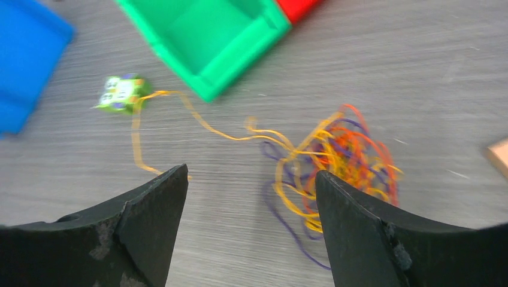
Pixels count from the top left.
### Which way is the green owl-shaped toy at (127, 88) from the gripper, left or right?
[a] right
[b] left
b

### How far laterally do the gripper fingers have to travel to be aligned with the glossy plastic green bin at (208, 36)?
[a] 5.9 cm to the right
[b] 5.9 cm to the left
b

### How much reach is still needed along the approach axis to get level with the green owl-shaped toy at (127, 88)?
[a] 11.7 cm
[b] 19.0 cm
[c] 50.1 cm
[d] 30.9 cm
b

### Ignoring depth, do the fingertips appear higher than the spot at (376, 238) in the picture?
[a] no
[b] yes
b

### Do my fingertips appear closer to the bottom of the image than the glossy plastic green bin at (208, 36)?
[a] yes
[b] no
a

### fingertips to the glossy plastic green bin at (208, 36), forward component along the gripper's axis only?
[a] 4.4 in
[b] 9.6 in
b

